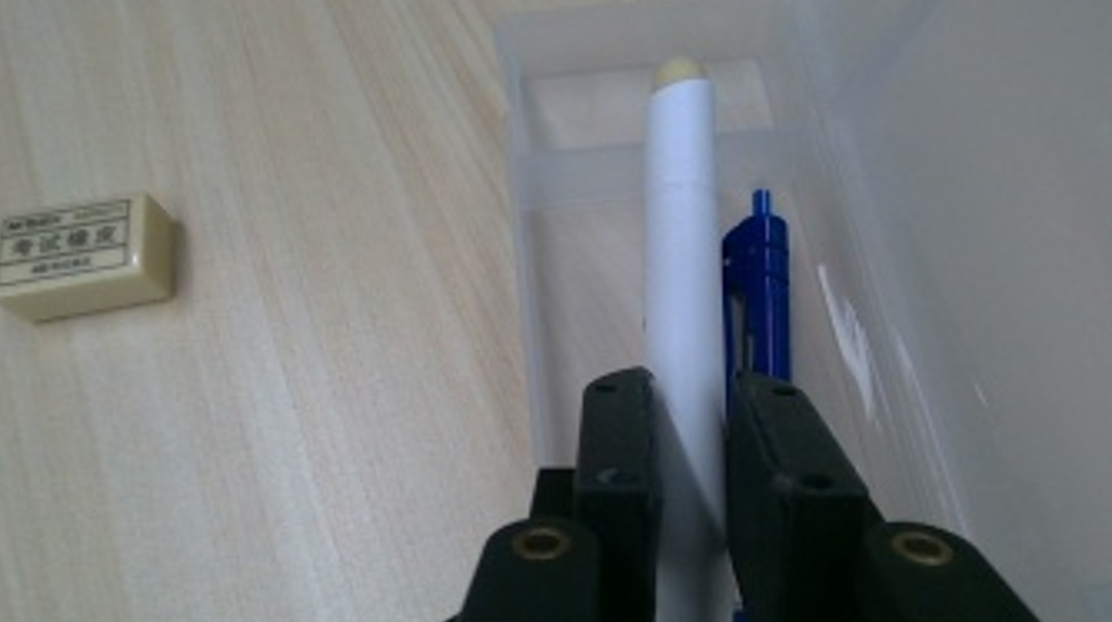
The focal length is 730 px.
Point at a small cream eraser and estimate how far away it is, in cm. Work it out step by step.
Pixel: (84, 257)
Edges: (75, 203), (93, 311)
Size in the image = √((93 − 75)² + (311 − 203)²) = 109 px
Actual size ≈ 2.5 cm
Depth = focal length × actual size / size in the image = 730 × 2.5 / 109 = 16.7 cm
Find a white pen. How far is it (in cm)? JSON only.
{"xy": [680, 277], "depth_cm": 9.5}
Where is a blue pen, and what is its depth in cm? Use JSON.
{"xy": [754, 284], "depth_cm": 15.8}
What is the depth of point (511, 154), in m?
0.179
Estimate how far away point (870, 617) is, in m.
0.062
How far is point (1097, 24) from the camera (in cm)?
10.2
